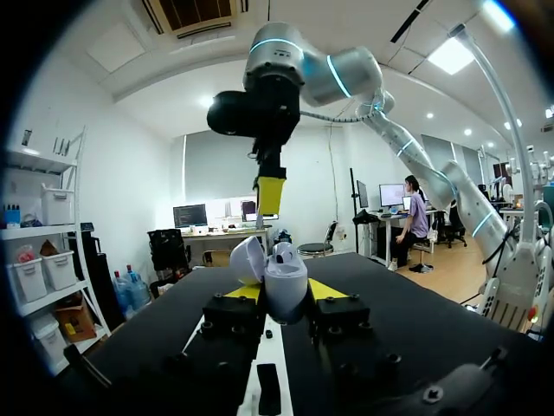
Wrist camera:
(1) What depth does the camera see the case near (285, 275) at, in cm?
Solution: Around 9.3 cm.
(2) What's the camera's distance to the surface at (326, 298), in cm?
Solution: Around 8.3 cm.
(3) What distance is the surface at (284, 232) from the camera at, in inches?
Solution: Around 103.6 in.
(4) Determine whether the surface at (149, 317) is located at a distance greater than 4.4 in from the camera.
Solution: Yes.
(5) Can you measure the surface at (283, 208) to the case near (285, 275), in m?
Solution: Around 2.876 m.
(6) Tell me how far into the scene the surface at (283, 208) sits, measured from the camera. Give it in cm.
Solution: Around 296.8 cm.
